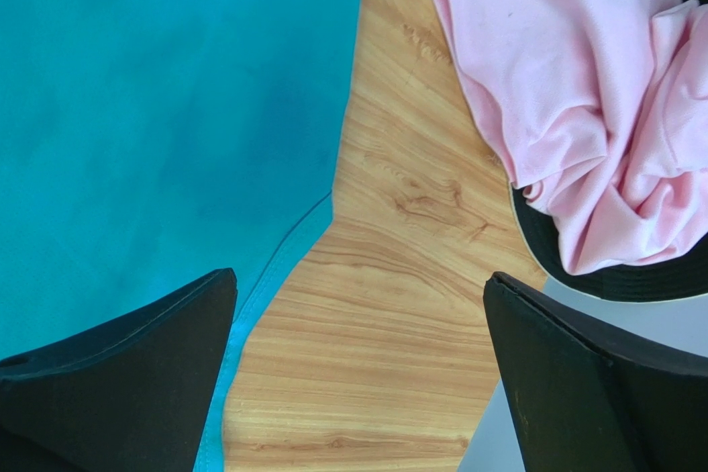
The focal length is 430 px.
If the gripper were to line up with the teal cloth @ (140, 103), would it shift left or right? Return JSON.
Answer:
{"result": "left"}
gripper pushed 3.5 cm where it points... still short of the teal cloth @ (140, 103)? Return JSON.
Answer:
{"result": true}
